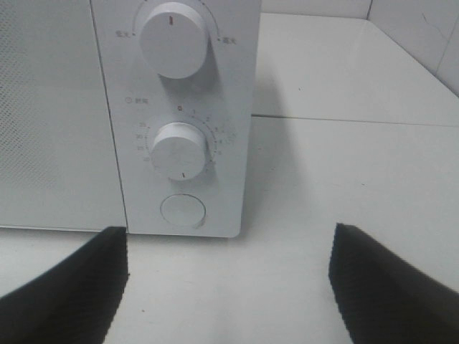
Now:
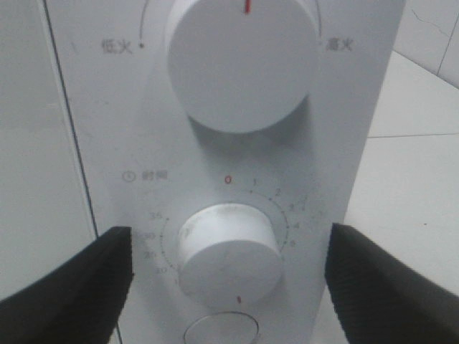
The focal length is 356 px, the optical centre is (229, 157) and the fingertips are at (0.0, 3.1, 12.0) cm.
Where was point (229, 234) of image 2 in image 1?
[175, 134]
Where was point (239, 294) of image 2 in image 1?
[183, 171]
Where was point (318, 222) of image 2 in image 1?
[233, 140]
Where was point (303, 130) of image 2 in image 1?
[217, 85]
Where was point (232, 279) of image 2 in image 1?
[178, 161]
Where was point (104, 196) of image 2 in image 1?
[116, 109]
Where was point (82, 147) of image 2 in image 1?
[106, 82]
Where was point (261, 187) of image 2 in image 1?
[198, 115]
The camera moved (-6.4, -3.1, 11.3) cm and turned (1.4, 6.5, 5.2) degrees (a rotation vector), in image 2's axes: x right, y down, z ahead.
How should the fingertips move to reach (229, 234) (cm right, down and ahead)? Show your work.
In image 1: (175, 134)
Lens distortion: small
Without the rotation = (175, 134) rotated by (-1.4, -6.5, -5.2) degrees = (131, 149)
Shift in x = 131 − 229 = -98 px
Pixels from centre = 131 − 229 = -98 px
Depth = (focal length × move right − pixels from centre × move ahead) ÷ shift = (356 × (-6.4) − (-98) × 11.3) ÷ (-98) = (-2278.4 − (-1107.4)) ÷ (-98) = -1171 ÷ (-98) = 11.9 cm
Right of the camera = (x − centre x) × depth ÷ focal length = (229 − 229) × 11.9 ÷ 356 = 0.0 cm
Down from the camera = (y − centre y) × depth ÷ focal length = (234 − 157) × 11.9 ÷ 356 = 2.6 cm
Offset = (right, down, depth) − fingertips = (0.0, 2.6, 11.9) − (0.0, 3.1, 12.0) = (0.0, -0.5, -0.1) cm
Between the fingers? yes
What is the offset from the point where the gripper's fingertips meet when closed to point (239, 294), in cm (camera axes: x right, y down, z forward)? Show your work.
In image 1: (183, 171)
Lens distortion: small
Without the rotation = (183, 171) rotated by (-1.4, -6.5, -5.2) degrees = (143, 186)
Shift in y = 186 − 294 = -108 px
Pixels from centre = 186 − 157 = 29 px
Depth = (focal length × move down − pixels from centre × move ahead) ÷ shift = (356 × (-3.1) − 29 × 11.3) ÷ (-108) = (-1103.6 − 327.7) ÷ (-108) = -1431.3 ÷ (-108) = 13.3 cm
Right of the camera = (x − centre x) × depth ÷ focal length = (239 − 229) × 13.3 ÷ 356 = 0.4 cm
Down from the camera = (y − centre y) × depth ÷ focal length = (294 − 157) × 13.3 ÷ 356 = 5.1 cm
Offset = (right, down, depth) − fingertips = (0.4, 5.1, 13.3) − (0.0, 3.1, 12.0) = (0.4, 2.0, 1.3) cm
Between the fingers? no
